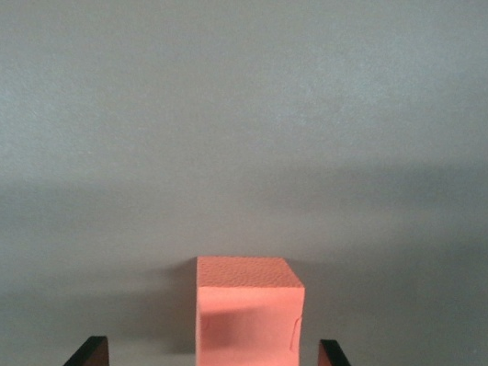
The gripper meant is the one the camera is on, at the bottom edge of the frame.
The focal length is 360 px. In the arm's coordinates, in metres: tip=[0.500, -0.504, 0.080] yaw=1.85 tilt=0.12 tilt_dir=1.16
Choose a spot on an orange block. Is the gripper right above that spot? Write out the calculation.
Orange block: pixel (247, 322)
Going straight down, the gripper lands at: (212, 334)
Offset right in the image ≈ 0.019 m
Offset up in the image ≈ 0.006 m
Image right, in the arm's axes = (cos(yaw), sin(yaw)) = (cos(1.85), sin(1.85)) = (-0.276, 0.961)
Image up, in the arm's axes = (-sin(yaw), cos(yaw)) = (-0.961, -0.276)
Move = offset right × image right + offset up × image up = 0.019 × (-0.276, 0.961) + 0.006 × (-0.961, -0.276) = (-0.011, 0.017) m
New position = tip + move = (0.500, -0.504) + (-0.011, 0.017) = (0.489, -0.487) m
Distance to move = √((-0.011)² + 0.017²) = 0.02025 m
Lined up (within 0.02 m)? 0.02025 ≥ 0.02, so no
